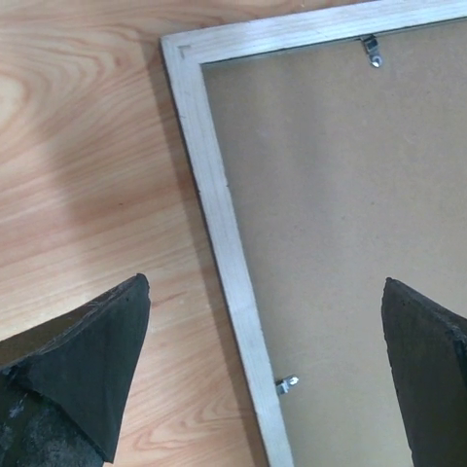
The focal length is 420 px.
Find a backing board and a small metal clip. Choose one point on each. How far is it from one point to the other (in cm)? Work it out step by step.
Backing board: pixel (459, 170), depth ≈ 27.5 cm
Small metal clip: pixel (371, 43), depth ≈ 23.8 cm
Offset in the image plane ≈ 9.5 cm
Depth offset = 27.5 − 23.8 = 3.7 cm
Total distance = √(offset in the image plane² + depth offset²) = √(9.5² + 3.7²) = 10.2 cm
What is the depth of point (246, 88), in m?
0.23
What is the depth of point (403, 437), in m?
0.31
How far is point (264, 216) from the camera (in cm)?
24.4
